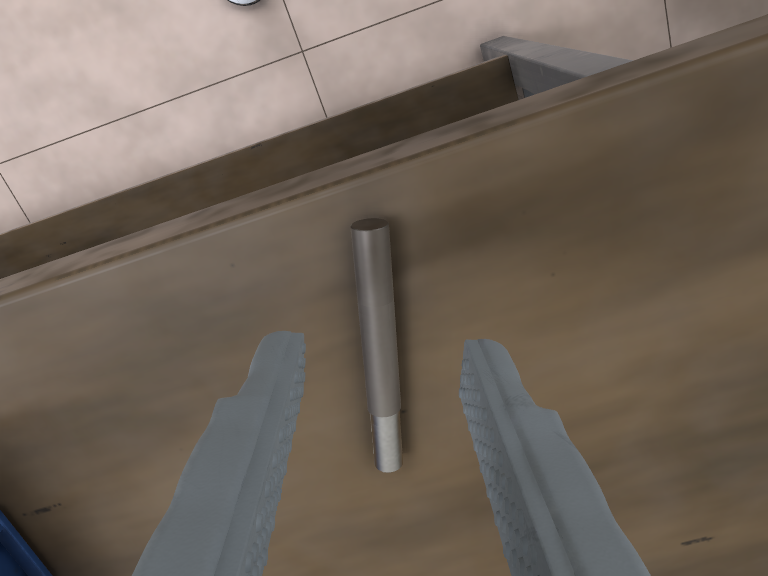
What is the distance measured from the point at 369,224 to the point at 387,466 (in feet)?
0.35

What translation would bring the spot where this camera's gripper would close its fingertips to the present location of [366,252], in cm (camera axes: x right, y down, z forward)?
(-0.6, -3.3, 5.2)

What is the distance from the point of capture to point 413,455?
0.900ft

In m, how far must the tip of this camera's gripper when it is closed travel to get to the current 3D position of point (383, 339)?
0.07

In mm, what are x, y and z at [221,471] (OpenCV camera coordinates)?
(-27, 31, 102)

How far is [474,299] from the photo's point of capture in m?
0.24

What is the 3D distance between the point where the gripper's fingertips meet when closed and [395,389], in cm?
8.2

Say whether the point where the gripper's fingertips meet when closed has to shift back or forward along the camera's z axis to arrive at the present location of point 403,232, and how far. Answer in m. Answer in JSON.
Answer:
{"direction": "forward", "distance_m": 0.064}

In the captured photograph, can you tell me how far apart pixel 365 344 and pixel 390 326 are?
0.041 feet

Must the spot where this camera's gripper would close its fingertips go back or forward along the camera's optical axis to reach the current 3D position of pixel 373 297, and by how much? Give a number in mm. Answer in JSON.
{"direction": "forward", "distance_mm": 59}

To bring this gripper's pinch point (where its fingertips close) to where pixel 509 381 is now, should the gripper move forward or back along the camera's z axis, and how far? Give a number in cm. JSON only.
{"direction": "back", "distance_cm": 2.6}

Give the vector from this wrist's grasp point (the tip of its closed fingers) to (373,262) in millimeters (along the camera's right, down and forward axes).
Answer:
(-4, -30, 54)

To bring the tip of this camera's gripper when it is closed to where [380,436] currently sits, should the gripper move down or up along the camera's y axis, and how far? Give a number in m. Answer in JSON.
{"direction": "down", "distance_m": 0.041}

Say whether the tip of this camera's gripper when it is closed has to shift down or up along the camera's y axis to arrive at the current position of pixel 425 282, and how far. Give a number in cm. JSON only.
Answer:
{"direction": "up", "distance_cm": 2.3}

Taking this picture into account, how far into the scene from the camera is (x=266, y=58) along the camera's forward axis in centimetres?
104.6

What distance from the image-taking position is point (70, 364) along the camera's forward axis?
25.2 cm

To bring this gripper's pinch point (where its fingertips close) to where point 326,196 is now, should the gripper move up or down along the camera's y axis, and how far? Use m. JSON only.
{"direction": "up", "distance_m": 0.054}

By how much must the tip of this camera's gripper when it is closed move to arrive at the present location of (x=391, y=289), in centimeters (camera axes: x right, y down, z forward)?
(0.3, -2.0, 6.3)

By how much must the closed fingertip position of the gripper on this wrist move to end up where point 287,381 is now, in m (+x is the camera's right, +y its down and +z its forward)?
(-0.021, 0.000, -0.031)
